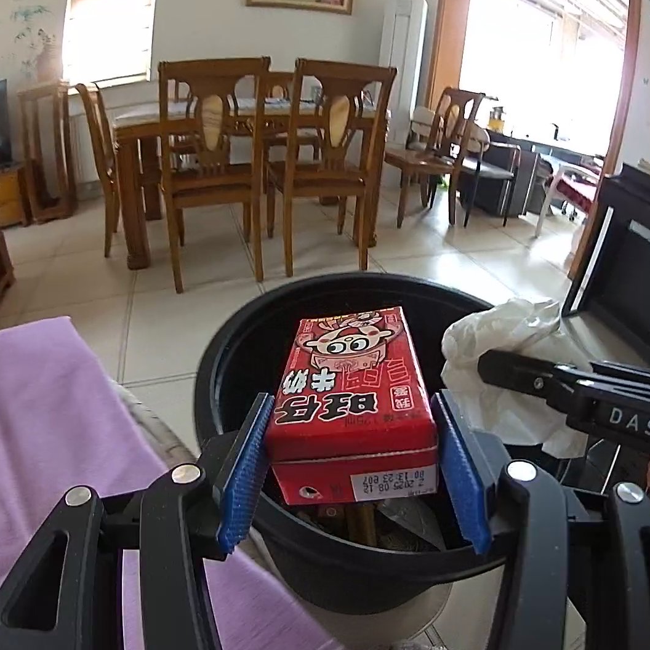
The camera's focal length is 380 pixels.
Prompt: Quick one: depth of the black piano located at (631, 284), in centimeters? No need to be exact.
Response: 175cm

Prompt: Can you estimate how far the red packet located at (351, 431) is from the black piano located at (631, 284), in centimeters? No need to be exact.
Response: 229cm

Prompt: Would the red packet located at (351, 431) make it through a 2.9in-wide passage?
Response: yes

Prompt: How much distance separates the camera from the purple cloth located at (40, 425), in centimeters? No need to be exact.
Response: 18cm

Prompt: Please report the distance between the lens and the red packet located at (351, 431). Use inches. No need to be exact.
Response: 4in

